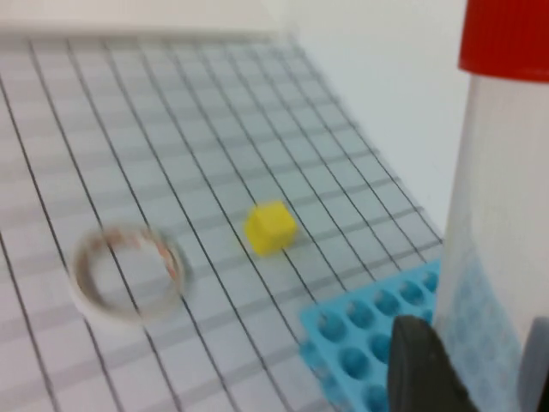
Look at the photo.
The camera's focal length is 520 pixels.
Which is nearest the camera out of the spot at column 443, row 388 and the rack at pixel column 370, row 339?
=> The spot at column 443, row 388
In this photo, does the spot at column 386, row 216 lie less than 40in from the point the shot was taken from?
=> Yes
Estimate the distance between the camera and the spot at column 105, row 43. Round it.
=> Roughly 26in
Depth reading at the spot at column 206, row 89? Round it.
=> Roughly 27in
Work out how far the spot at column 102, row 140 is from the camera's viewpoint. Round it.
=> Roughly 22in
Could you estimate how far the spot at column 17, row 165 is from the camera? Round it.
=> Roughly 20in
Report the depth value at the spot at column 264, row 265. Round it.
=> Roughly 21in
Any idea how far the rack at pixel column 370, row 339 is from the spot at column 386, row 216? Round it.
=> Roughly 9in
